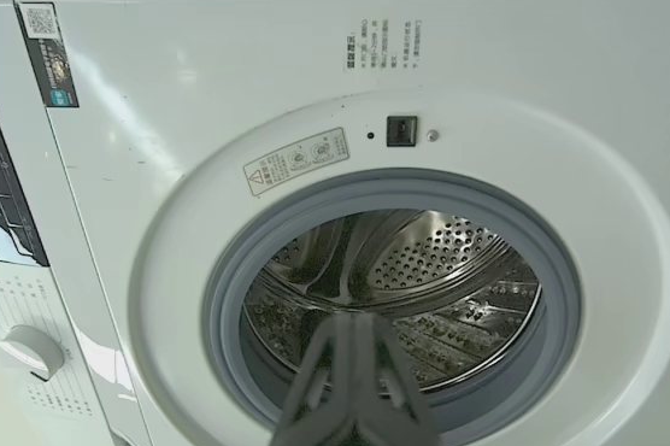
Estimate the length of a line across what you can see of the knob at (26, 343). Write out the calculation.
Actual span: about 5.2 cm
Endpoints: (9, 331), (59, 367)
Apparent span = sqrt((59 - 9)^2 + (367 - 331)^2) = 62 px
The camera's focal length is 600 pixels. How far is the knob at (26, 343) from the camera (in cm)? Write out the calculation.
Depth = focal length * actual span / apparent span = 600 * 5.2 / 62 = 50.3 cm
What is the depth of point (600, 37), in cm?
36.9
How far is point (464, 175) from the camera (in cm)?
44.9
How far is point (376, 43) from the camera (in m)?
0.371
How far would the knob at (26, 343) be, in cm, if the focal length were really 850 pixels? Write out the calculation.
Depth = focal length * actual span / apparent span = 850 * 5.2 / 62 = 71.3 cm
